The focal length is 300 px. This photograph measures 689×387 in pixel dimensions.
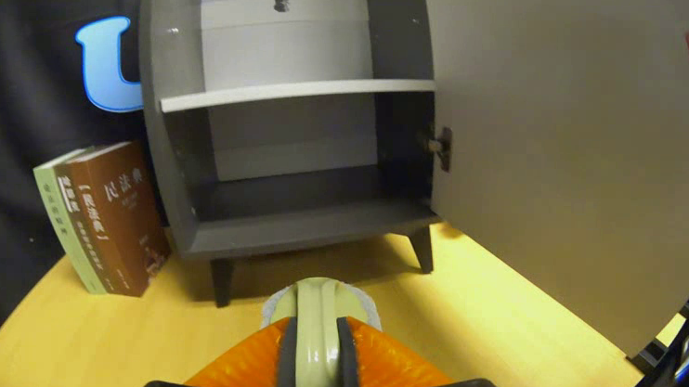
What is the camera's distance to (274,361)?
0.093 meters

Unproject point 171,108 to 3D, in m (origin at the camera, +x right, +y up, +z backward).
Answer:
(-0.191, 0.107, -0.276)

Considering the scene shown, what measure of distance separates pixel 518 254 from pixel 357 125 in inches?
16.68

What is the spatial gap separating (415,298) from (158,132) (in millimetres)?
422

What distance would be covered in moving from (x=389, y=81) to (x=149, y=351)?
513 millimetres

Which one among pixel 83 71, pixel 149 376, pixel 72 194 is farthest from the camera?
pixel 83 71

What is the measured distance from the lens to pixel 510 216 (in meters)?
0.261

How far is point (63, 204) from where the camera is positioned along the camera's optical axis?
312 mm

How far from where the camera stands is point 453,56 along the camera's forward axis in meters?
0.298

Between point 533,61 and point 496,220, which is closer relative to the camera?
point 533,61

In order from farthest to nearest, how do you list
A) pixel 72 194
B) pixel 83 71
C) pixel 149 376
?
pixel 83 71 > pixel 72 194 > pixel 149 376

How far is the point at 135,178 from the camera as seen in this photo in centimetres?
44.4

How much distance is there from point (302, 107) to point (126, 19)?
1.841 ft

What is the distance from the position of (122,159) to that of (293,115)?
1.096 feet

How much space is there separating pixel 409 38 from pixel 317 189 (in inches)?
12.76

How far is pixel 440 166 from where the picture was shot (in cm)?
36.9

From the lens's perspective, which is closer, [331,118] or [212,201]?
[212,201]

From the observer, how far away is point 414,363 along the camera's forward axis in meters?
0.092

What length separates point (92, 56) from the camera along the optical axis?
46.5 centimetres

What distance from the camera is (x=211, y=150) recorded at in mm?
511

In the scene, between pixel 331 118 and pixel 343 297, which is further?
pixel 331 118

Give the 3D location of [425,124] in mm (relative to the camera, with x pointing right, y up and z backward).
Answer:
(117, 109, -402)

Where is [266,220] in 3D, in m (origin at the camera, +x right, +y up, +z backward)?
(-0.107, -0.043, -0.394)
